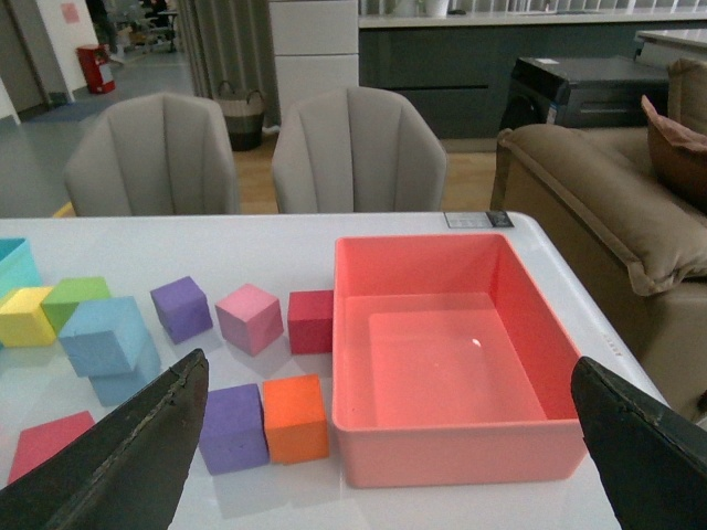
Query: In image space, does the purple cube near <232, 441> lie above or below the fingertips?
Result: below
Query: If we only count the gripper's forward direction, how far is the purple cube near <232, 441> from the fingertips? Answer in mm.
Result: 205 mm
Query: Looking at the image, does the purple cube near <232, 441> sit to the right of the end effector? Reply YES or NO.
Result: NO
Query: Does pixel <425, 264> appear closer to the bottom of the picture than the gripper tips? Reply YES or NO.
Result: NO
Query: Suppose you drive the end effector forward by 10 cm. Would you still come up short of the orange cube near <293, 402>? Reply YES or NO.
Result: YES
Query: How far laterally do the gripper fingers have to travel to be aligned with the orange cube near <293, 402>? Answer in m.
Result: left by 0.070 m
